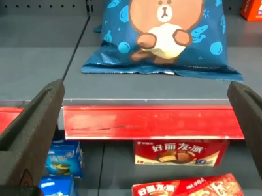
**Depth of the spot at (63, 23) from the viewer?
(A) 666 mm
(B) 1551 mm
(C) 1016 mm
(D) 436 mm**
D

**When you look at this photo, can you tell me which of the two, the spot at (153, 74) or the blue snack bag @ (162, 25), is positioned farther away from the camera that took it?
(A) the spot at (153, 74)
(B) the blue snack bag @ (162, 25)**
A

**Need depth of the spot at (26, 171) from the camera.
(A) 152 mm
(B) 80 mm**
B

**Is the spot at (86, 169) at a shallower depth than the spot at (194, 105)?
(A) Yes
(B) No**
B

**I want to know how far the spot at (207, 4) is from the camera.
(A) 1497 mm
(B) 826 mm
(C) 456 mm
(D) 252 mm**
D

